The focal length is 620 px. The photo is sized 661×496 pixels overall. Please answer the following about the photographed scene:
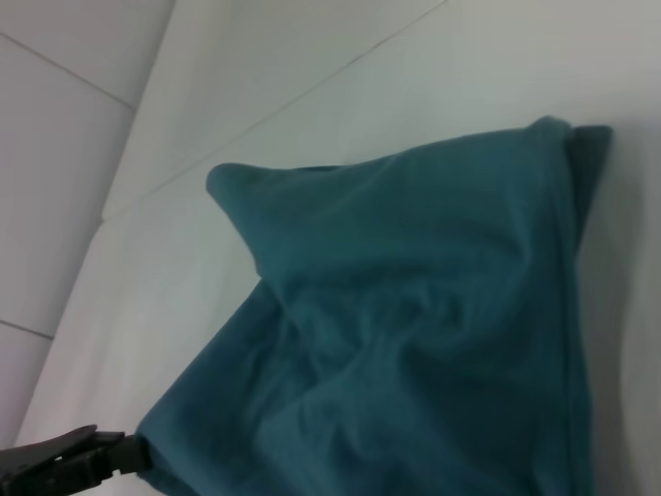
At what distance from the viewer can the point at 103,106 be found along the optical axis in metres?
0.983

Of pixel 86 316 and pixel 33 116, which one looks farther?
pixel 33 116

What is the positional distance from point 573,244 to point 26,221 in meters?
0.808

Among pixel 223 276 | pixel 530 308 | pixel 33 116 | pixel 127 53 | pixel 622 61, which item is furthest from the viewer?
pixel 127 53

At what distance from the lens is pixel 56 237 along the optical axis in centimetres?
89.9

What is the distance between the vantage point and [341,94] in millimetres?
495

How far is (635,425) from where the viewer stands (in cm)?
22.6

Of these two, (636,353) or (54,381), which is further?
(54,381)

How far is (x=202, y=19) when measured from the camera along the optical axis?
90.1 centimetres

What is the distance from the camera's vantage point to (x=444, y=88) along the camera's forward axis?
1.289ft

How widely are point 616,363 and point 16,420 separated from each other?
0.804 meters

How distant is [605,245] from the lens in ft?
0.864

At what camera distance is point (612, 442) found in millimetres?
229

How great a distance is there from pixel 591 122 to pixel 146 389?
0.428 m

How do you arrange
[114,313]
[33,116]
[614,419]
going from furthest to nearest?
[33,116] → [114,313] → [614,419]

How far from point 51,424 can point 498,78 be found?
2.040 ft

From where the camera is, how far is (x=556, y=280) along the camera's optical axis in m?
0.263

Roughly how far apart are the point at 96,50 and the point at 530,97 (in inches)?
33.14

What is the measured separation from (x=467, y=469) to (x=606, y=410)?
57 mm

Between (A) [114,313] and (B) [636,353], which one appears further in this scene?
(A) [114,313]

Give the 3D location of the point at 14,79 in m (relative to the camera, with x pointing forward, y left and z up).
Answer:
(0.896, 0.456, 0.244)

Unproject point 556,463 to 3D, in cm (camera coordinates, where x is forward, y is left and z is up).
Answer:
(23.5, -8.2, -7.9)

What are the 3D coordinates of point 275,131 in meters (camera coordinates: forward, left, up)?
(0.564, 0.055, 0.107)
